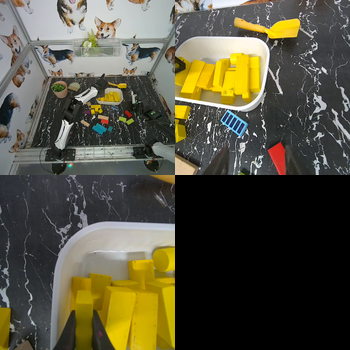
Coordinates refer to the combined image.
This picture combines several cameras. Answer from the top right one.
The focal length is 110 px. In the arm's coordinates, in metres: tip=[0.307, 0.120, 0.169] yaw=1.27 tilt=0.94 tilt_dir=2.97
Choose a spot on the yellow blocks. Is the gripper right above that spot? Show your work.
Yellow blocks: at (222, 75)
Where the gripper would land: (270, 148)
Error right in the picture ~ -0.108 m
Error up in the picture ~ 0.147 m
Picture right, in the arm's axes = (cos(yaw), sin(yaw)) = (cos(1.27), sin(1.27)) = (0.296, 0.955)
Picture up, in the arm's axes = (-sin(yaw), cos(yaw)) = (-0.955, 0.296)
Move = error right * picture right + error up * picture up = -0.108 * (0.296, 0.955) + 0.147 * (-0.955, 0.296) = (-0.172, -0.060) m
Goal = tip + move = (0.307, 0.120) + (-0.172, -0.060) = (0.135, 0.060) m
Distance to move = sqrt((-0.172)**2 + (-0.060)**2) = 0.182 m
Lined up (within 0.02 m)? 0.182 >= 0.02, so no
